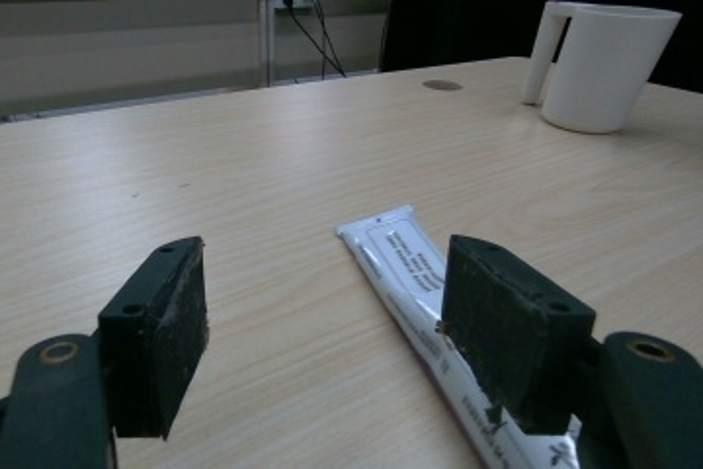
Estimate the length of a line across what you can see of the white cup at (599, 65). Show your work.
Actual size ≈ 10.5 cm
Opposite edges: (534, 50), (647, 76)
Size in the image = sqrt((647 - 534)^2 + (76 - 50)^2) = 116 px
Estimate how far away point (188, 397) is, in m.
0.157
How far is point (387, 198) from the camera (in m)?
0.284
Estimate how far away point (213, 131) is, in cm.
38.3
